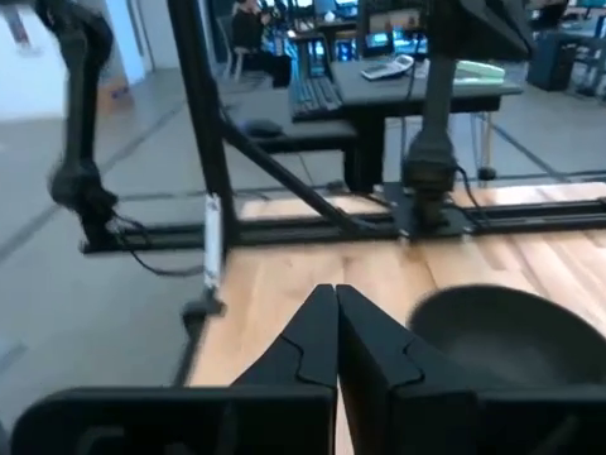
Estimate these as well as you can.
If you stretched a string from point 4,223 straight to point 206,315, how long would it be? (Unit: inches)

119.7in.

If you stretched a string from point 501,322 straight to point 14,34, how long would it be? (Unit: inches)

228.7in.

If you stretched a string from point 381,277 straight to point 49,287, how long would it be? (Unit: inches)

83.6in.

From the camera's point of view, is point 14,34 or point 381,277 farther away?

Point 14,34.

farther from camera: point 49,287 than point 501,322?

Yep.

